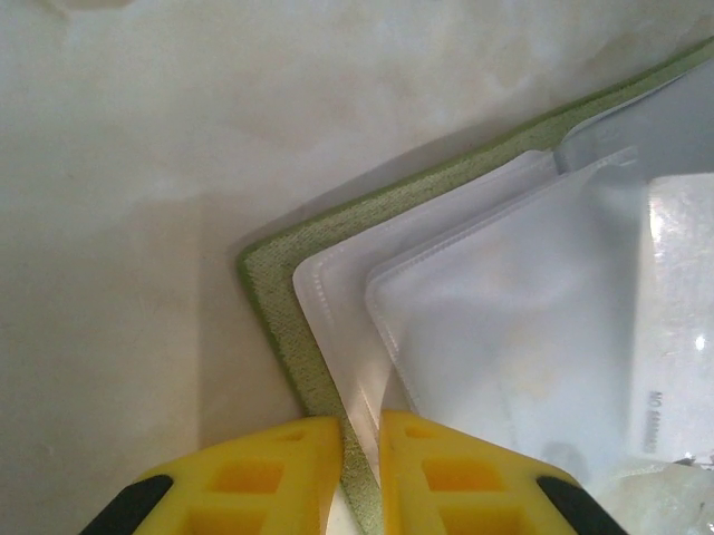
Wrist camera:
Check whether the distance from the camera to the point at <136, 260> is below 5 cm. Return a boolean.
False
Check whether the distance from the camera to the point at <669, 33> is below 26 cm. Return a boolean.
True
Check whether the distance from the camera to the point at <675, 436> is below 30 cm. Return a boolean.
True
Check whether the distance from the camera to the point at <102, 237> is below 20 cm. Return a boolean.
True
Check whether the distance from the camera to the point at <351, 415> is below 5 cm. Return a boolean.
False
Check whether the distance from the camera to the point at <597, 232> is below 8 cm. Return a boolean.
False
